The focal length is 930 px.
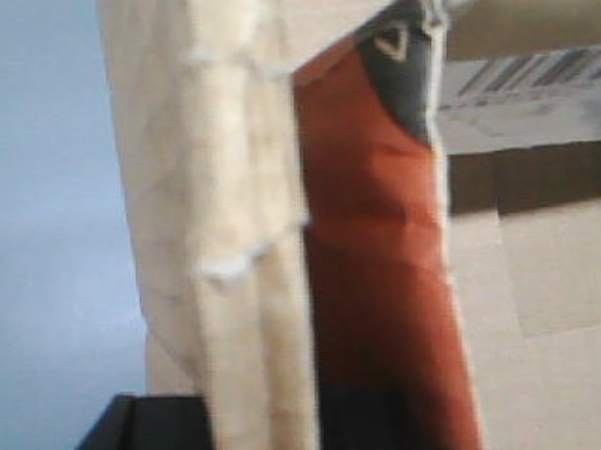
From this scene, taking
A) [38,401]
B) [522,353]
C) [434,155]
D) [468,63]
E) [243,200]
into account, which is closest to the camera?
[243,200]

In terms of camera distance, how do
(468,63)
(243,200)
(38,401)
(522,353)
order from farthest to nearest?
(38,401) → (522,353) → (468,63) → (243,200)

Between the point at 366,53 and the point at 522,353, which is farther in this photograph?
the point at 522,353

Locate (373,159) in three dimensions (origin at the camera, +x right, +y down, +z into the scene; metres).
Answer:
(0.012, -0.011, 0.150)

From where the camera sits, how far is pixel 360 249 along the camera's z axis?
14.9 centimetres

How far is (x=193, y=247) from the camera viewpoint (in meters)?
0.096

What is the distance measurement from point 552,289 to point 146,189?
18.7 centimetres

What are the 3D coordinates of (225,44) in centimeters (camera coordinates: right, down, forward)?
(-0.8, -1.9, 9.6)

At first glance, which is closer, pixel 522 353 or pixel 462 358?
pixel 462 358

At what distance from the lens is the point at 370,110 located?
151 mm

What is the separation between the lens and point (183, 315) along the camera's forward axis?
0.360ft

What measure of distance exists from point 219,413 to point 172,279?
30 millimetres

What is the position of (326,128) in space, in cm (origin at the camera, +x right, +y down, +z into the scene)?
(0.5, -1.7, 16.4)

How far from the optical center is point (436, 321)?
0.408 ft

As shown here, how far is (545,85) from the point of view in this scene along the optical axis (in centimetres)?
23.4

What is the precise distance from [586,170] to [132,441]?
0.239 m

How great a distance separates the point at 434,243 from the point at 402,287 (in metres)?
0.013

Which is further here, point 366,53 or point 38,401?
point 38,401

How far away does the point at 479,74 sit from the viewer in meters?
0.212

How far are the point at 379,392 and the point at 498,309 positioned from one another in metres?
0.191

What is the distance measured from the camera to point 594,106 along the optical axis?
0.833 ft

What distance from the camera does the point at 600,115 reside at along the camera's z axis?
251 mm

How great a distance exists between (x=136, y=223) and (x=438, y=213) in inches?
2.46
